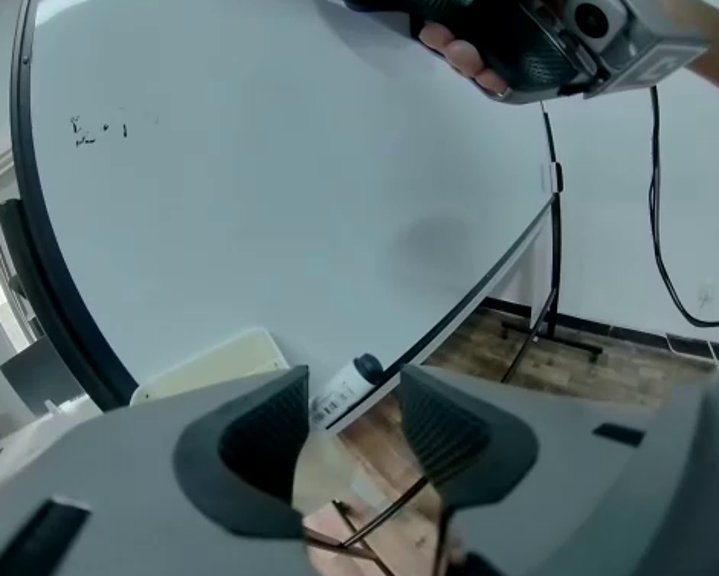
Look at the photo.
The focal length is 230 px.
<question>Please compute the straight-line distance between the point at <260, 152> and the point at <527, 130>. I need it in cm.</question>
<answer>Looks like 70.9 centimeters.</answer>
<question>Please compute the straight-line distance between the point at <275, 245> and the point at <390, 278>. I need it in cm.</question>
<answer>Looks like 13.4 centimeters.</answer>
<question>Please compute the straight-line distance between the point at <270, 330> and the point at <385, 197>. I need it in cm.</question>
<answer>Looks like 17.4 centimeters.</answer>
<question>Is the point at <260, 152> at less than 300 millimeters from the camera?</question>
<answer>Yes.</answer>
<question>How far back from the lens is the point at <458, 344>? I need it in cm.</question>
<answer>Maybe 135.4 centimeters.</answer>
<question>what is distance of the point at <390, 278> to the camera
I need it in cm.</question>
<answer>Maybe 26.2 centimeters.</answer>
